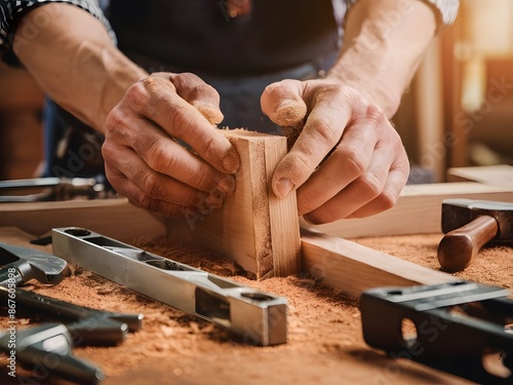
the wooden plank at pixel (360, 266) real width	3.7 cm
